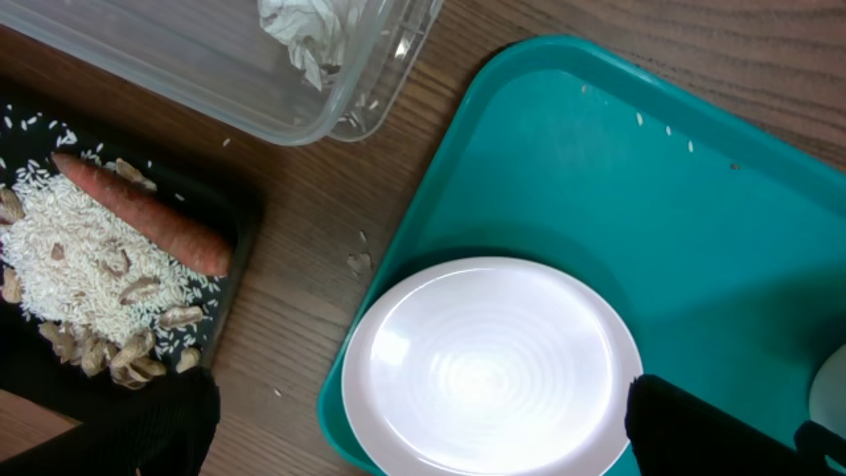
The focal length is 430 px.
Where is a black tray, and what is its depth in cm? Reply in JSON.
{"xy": [48, 382], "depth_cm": 30.5}
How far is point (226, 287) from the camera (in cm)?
27.8
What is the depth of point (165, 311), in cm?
29.0
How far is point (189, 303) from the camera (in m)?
0.289
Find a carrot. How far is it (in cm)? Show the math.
Pixel: (183, 237)
Endpoints: (132, 225), (152, 195)
Span in pixels = √((152 − 132)² + (225 − 195)²) = 36 px
Real span ≈ 2.1 cm
Depth = focal length × real span / span in pixels = 430 × 2.1 / 36 = 25.1 cm
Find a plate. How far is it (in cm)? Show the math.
Pixel: (492, 364)
Endpoints: (344, 366), (641, 366)
Span in pixels = 641 − 344 = 297 px
Real span ≈ 19.0 cm
Depth = focal length × real span / span in pixels = 430 × 19.0 / 297 = 27.5 cm
